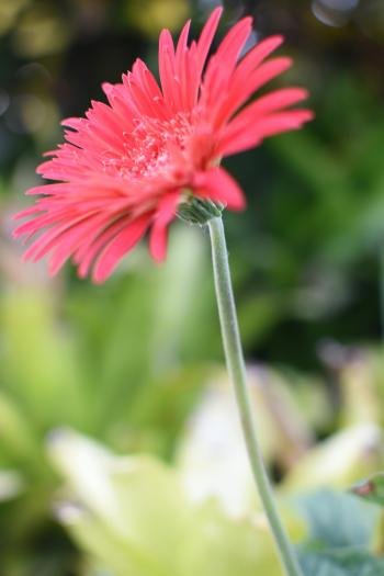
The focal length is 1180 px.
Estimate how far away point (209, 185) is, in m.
0.301
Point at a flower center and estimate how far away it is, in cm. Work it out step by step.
Location: (153, 148)
Opposite edges: (104, 170), (194, 130)
Span in pixels = √((194 − 104)² + (170 − 130)²) = 98 px
Actual span ≈ 3.1 cm
Depth = focal length × actual span ÷ span in pixels = 1180 × 3.1 ÷ 98 = 37.3 cm
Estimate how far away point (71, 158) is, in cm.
35.6
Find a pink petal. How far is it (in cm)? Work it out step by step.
Location: (264, 130)
Opposite edges: (219, 149), (311, 111)
Span in pixels = √((311 − 219)² + (149 − 111)²) = 100 px
Actual span ≈ 2.5 cm
Depth = focal length × actual span ÷ span in pixels = 1180 × 2.5 ÷ 100 = 29.5 cm
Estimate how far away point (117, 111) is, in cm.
36.3
